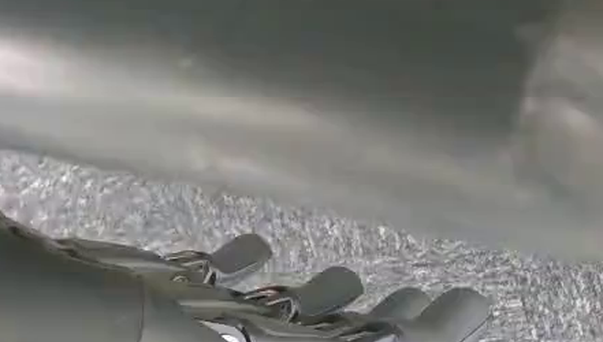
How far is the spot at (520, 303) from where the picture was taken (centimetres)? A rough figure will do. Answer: about 74 cm
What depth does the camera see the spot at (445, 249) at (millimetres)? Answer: about 754 mm
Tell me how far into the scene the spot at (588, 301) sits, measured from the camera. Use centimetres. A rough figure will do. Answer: about 70 cm
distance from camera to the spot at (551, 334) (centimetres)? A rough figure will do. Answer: about 73 cm
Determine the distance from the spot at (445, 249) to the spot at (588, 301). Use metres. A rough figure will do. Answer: about 0.18 m
